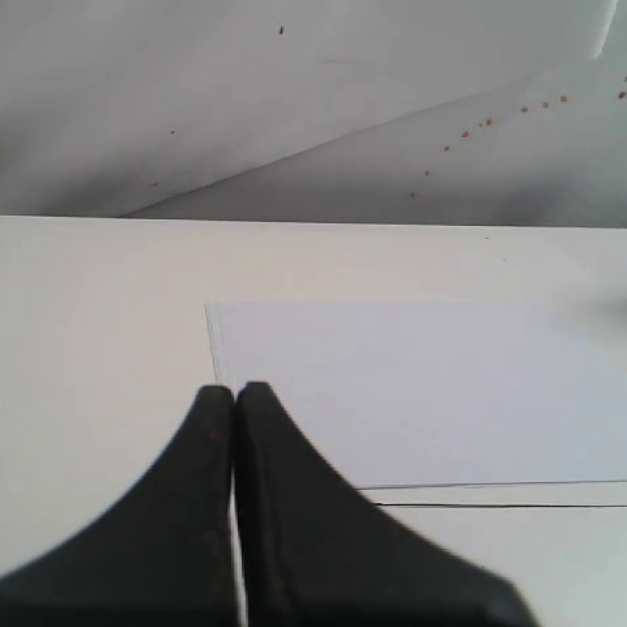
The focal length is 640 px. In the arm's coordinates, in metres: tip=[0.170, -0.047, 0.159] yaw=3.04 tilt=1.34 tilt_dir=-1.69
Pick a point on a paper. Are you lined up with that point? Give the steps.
Paper: pixel (427, 389)
Where the gripper would land if it went straight down: below the picture
Gap right in the picture ≈ 0.158 m
Gap up in the picture ≈ 0.264 m
Picture right, in the arm's axes = (cos(yaw), sin(yaw)) = (cos(3.04), sin(3.04)) = (-0.995, 0.101)
Picture up, in the arm's axes = (-sin(yaw), cos(yaw)) = (-0.101, -0.995)
Move = gap right · picture right + gap up · picture up = 0.158 · (-0.995, 0.101) + 0.264 · (-0.101, -0.995) = (-0.184, -0.247) m
Target = tip + move = (0.170, -0.047) + (-0.184, -0.247) = (-0.014, -0.294) m
Distance to move = √((-0.184)² + (-0.247)²) = 0.308 m
Lined up (within 0.02 m)? 0.308 ≥ 0.02, so no
